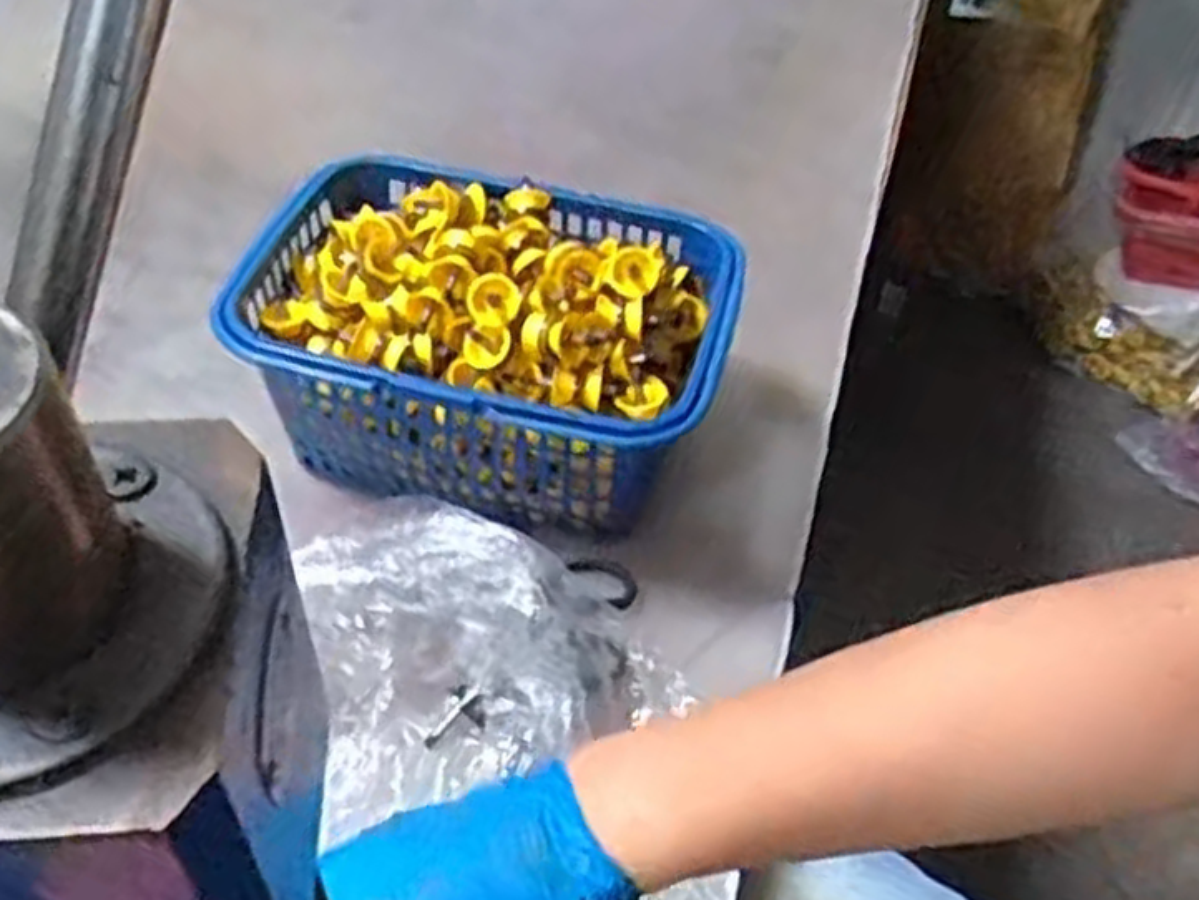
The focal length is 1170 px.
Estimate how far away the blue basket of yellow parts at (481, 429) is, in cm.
63.2
